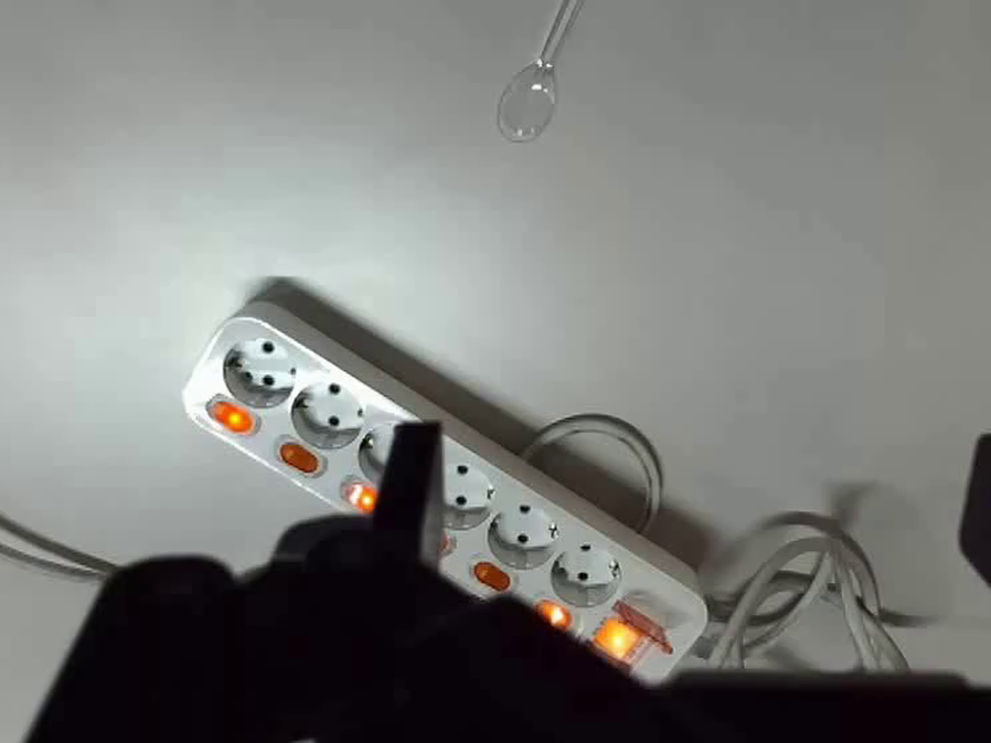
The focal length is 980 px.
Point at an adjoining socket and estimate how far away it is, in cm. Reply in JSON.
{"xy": [259, 364], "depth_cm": 53.1}
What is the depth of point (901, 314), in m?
0.549
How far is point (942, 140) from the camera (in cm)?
51.8
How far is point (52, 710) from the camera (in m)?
0.088
